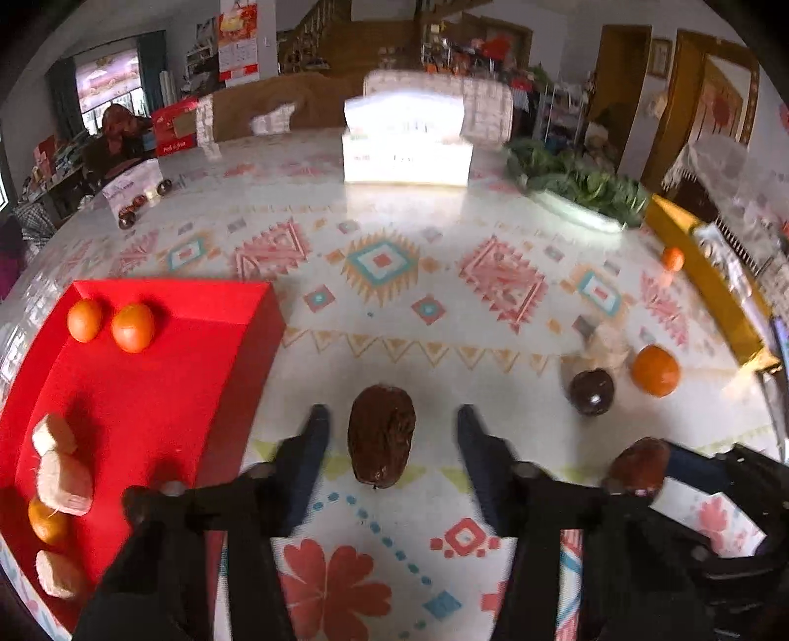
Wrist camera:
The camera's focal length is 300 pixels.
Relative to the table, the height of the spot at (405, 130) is 0.061 meters.
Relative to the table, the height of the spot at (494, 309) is 0.000 meters.
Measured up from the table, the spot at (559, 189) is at 0.030 meters.
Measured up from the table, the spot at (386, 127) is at 0.063 meters.
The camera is 0.138 meters above the table.
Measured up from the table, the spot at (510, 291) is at 0.000 meters.
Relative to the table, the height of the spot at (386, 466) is 0.020 meters.
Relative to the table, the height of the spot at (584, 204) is 0.020 meters.
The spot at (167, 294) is 0.026 meters above the table.
